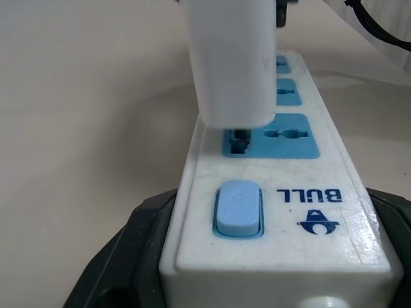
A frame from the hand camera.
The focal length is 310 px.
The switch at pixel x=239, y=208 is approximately 11 millimetres in width.
